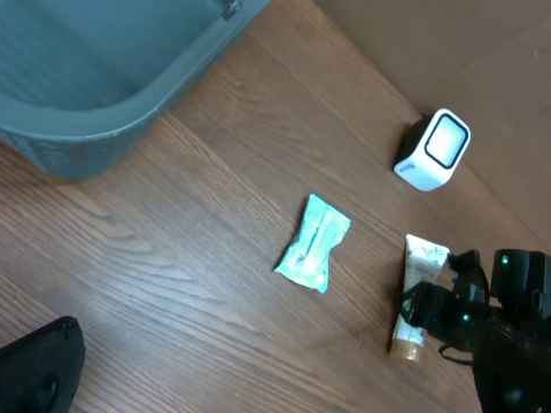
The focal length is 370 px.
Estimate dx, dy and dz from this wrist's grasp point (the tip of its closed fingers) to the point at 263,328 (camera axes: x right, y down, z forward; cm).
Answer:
(-1.6, 13.6, 42.2)

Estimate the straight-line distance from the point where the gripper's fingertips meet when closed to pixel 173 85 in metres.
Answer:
0.28

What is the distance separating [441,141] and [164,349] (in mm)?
551

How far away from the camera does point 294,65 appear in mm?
640

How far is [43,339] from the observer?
81 mm

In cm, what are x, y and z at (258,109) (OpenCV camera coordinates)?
(-2.6, -15.3, 58.9)

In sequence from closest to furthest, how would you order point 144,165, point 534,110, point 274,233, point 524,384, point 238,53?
point 524,384 → point 144,165 → point 274,233 → point 238,53 → point 534,110

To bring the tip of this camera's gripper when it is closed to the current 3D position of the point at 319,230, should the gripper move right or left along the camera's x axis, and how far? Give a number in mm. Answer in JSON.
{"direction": "right", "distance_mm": 70}

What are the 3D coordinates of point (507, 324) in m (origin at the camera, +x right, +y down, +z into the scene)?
(0.276, 0.140, 0.439)

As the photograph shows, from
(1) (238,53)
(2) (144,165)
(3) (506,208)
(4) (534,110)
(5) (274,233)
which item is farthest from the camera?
(3) (506,208)

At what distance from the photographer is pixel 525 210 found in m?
0.80

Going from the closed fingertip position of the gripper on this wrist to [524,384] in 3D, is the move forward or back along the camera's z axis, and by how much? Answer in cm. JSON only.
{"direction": "back", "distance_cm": 2.9}

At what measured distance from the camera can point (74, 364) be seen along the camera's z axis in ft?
0.29

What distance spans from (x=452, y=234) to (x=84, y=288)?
63.8cm

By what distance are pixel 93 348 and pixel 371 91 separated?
61.6cm

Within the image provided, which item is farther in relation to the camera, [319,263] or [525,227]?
[525,227]

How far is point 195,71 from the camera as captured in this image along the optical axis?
1.130 feet

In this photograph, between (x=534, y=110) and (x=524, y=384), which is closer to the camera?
(x=524, y=384)

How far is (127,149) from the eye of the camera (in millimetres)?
483

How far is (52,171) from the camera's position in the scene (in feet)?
1.36

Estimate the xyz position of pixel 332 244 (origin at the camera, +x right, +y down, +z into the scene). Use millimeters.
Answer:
(89, 60, 585)

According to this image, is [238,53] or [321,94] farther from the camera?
[321,94]

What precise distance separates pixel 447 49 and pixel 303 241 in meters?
0.42

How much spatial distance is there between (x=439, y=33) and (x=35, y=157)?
2.063 feet

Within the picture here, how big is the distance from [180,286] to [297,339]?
0.610 ft

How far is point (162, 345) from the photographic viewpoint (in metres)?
0.46

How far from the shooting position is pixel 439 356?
0.64 m
